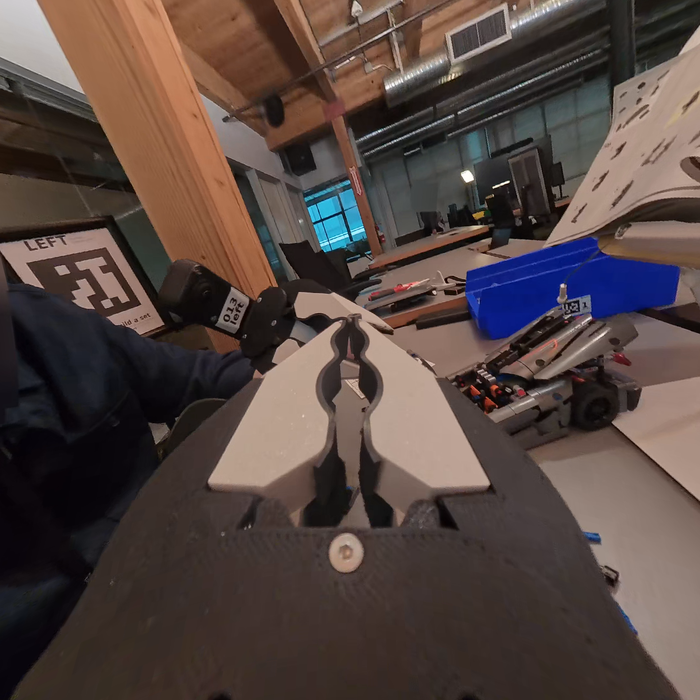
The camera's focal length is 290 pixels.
By my estimate, the surface at 546,245 is 39.2 cm from the camera.
Taking depth into account, the surface at 494,252 and the surface at 1,657 are 150.1 cm apart.
Of the surface at 64,163 and the surface at 329,119, the one in front from the camera's view is the surface at 64,163.
